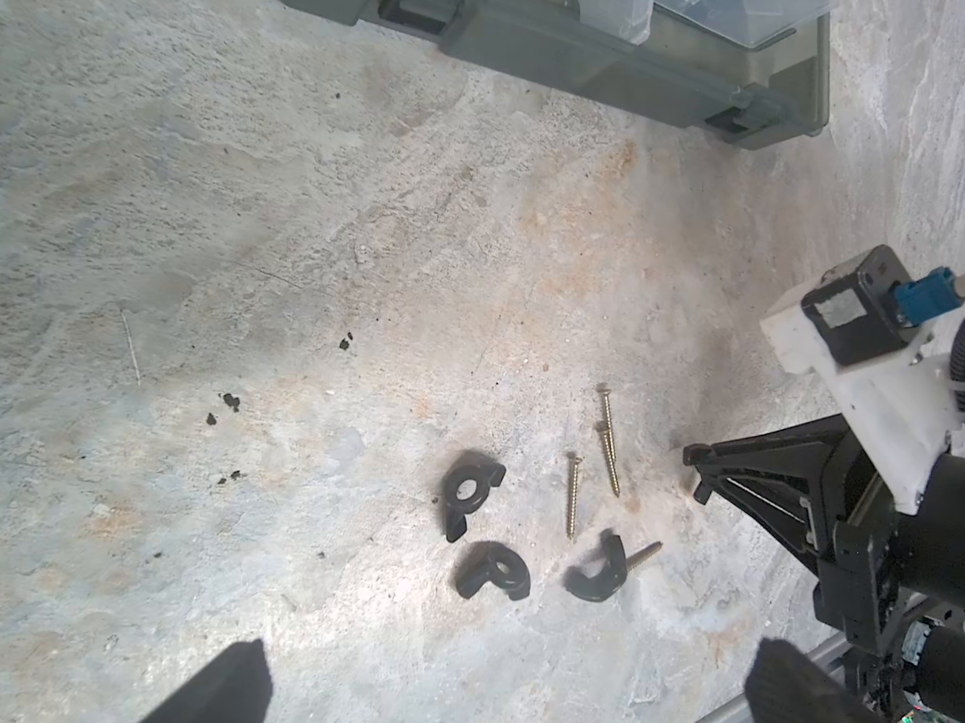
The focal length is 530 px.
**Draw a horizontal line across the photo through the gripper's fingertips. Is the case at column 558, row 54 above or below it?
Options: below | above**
above

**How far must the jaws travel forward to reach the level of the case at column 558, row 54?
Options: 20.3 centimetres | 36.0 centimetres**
20.3 centimetres

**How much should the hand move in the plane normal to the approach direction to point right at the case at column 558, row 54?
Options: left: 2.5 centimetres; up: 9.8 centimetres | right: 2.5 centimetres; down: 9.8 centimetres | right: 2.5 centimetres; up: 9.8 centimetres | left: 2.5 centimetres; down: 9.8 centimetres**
right: 2.5 centimetres; up: 9.8 centimetres

